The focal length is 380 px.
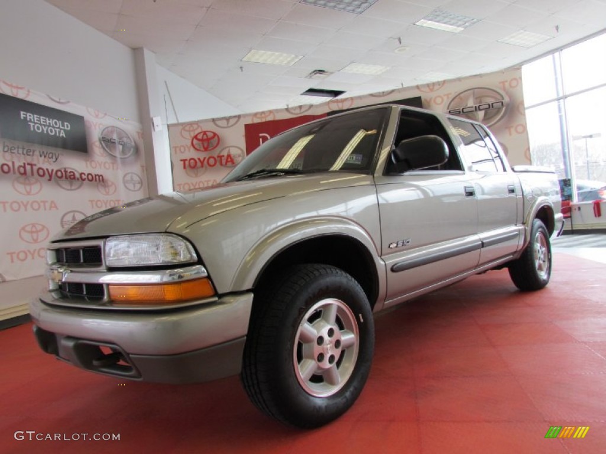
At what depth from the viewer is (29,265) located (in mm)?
4566

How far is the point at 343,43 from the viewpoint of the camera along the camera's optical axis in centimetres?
841

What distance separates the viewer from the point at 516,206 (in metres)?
3.15

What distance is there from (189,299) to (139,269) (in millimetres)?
220

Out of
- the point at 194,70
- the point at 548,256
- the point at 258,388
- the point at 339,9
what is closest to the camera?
the point at 258,388

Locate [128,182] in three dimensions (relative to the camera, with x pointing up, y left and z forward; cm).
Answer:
(75, 298, 654)

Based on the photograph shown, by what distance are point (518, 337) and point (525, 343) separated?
13 centimetres

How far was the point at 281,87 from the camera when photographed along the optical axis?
36.4 ft

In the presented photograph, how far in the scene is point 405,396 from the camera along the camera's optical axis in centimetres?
188

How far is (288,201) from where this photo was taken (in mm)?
1606

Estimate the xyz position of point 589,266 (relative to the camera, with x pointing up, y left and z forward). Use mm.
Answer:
(-491, -3521, 4719)

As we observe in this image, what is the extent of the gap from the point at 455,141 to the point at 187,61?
24.4ft

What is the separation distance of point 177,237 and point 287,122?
5623 millimetres

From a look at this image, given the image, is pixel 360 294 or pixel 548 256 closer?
pixel 360 294

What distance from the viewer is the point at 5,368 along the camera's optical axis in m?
2.87

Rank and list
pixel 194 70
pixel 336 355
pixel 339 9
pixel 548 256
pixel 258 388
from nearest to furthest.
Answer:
1. pixel 258 388
2. pixel 336 355
3. pixel 548 256
4. pixel 339 9
5. pixel 194 70

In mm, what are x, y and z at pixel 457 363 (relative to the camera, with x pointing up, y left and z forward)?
(-792, -891, 2221)

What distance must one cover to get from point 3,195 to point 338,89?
954cm

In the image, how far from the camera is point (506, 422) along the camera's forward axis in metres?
1.59

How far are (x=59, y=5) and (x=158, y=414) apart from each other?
6312 mm

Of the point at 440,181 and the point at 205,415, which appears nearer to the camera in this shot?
the point at 205,415

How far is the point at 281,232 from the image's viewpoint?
1.52 m

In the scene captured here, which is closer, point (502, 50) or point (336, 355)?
point (336, 355)
